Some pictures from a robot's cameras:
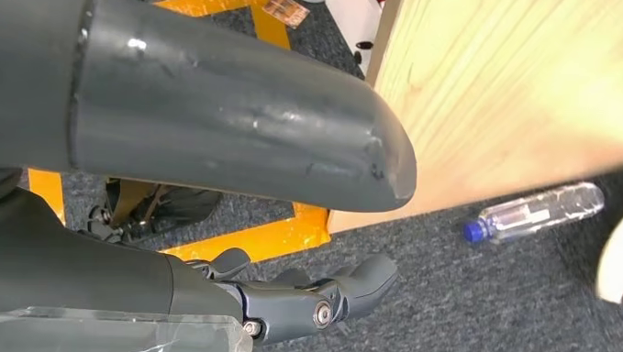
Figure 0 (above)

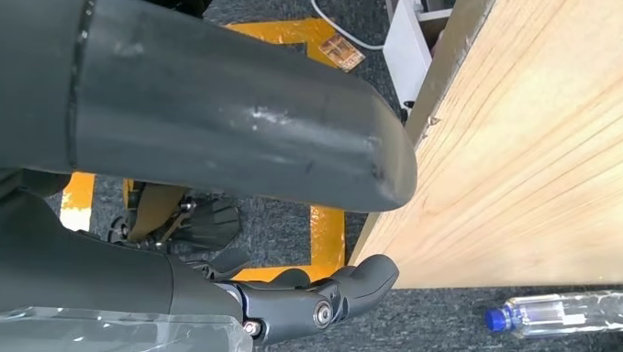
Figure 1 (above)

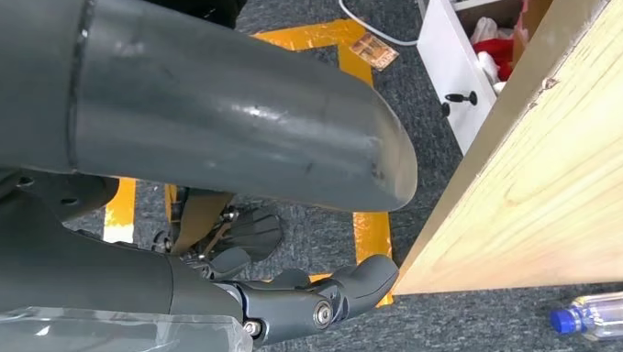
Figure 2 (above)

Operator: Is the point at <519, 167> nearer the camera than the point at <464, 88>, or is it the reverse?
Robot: the point at <519, 167>
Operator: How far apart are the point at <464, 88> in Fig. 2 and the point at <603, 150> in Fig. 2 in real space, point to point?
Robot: 49.7cm
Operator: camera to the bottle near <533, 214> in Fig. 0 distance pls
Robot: 62.6cm
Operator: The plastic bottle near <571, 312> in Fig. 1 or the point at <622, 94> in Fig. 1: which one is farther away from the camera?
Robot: the plastic bottle near <571, 312> in Fig. 1
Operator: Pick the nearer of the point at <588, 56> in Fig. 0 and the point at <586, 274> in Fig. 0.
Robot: the point at <588, 56> in Fig. 0
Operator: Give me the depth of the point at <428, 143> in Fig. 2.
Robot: 67.7cm
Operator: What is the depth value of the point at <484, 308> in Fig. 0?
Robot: 61.4cm
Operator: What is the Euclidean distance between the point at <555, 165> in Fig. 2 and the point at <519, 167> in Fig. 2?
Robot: 1.3cm
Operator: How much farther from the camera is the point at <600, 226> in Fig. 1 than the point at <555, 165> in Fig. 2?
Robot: 9.9cm
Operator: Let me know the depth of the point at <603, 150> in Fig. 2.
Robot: 14.2cm
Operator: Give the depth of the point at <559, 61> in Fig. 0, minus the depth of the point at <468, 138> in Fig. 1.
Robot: 11.6cm
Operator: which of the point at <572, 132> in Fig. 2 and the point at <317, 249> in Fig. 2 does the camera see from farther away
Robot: the point at <317, 249> in Fig. 2
